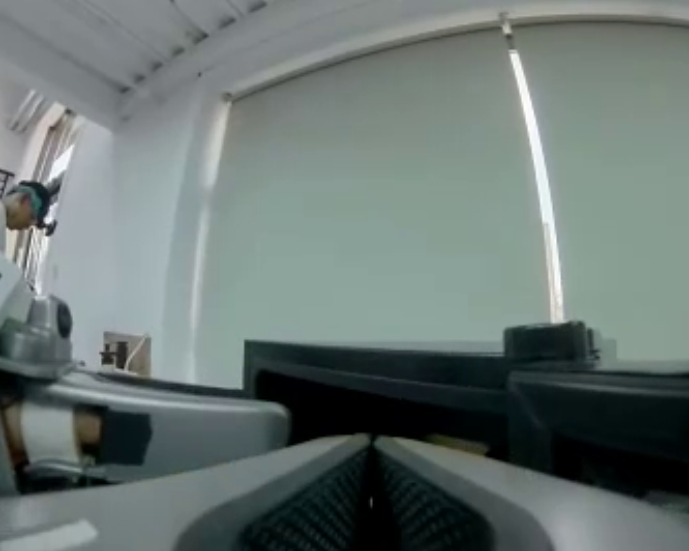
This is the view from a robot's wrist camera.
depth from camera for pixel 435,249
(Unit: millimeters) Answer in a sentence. From the viewpoint of this photo, pixel 435,249 is 1183 mm away.
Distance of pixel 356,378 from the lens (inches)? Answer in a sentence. Looking through the camera, pixel 356,378 is about 9.4 in away.
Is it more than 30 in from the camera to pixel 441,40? Yes
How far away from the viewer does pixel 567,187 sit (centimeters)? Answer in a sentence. Pixel 567,187 sits 99.8 cm from the camera.
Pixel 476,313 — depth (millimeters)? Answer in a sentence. The estimated depth of pixel 476,313 from the camera is 1081 mm.
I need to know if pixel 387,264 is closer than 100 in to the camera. Yes
